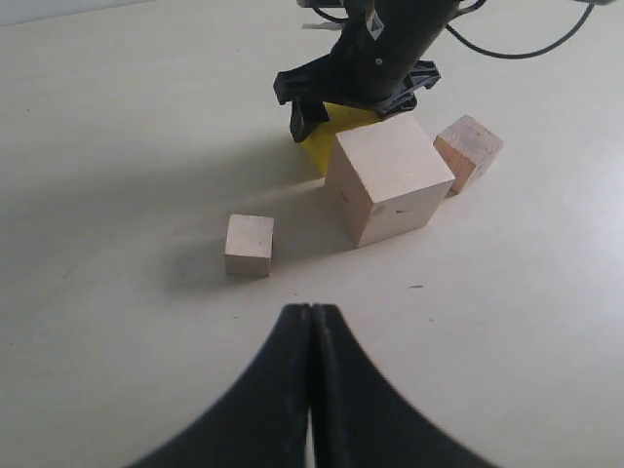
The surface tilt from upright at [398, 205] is 1°.
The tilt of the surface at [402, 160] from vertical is 89°.
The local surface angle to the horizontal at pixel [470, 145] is 1°.
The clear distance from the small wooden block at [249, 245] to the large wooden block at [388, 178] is 6.9 centimetres.
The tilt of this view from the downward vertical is 30°.
